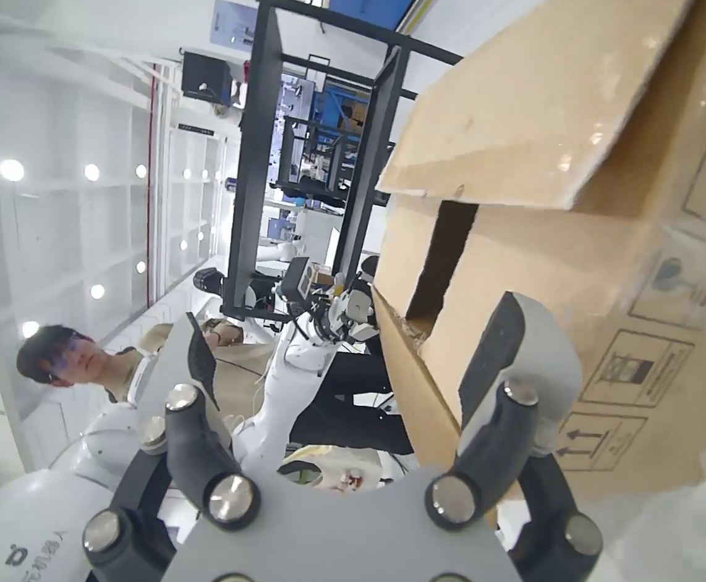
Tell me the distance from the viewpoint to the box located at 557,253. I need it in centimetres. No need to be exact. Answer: I'd say 13 centimetres.
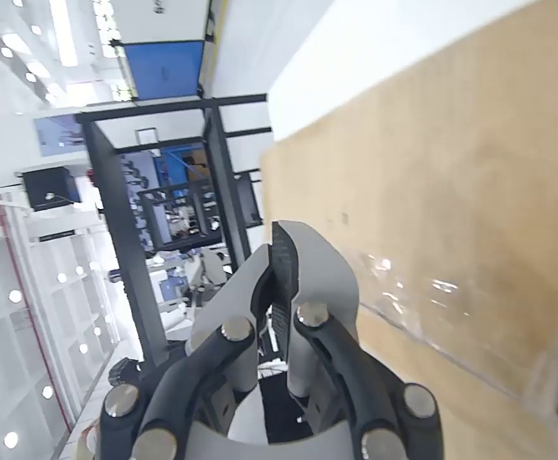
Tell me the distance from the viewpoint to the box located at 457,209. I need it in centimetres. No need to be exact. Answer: I'd say 13 centimetres.
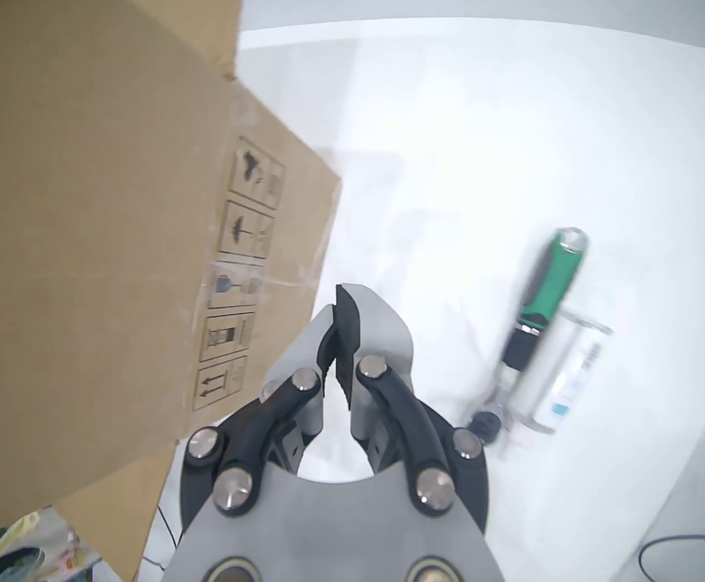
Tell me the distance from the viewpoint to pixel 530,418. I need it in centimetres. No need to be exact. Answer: I'd say 21 centimetres.
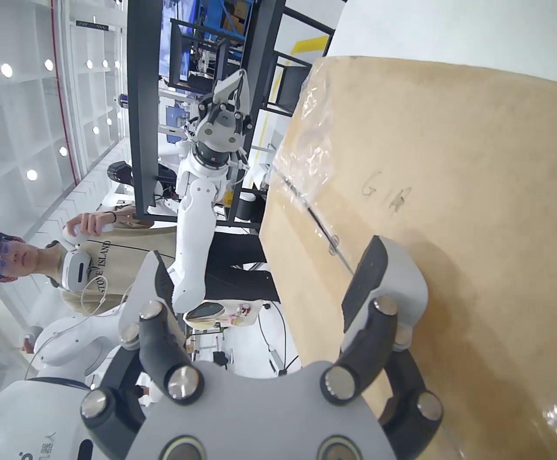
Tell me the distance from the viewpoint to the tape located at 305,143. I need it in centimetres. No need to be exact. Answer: I'd say 22 centimetres.
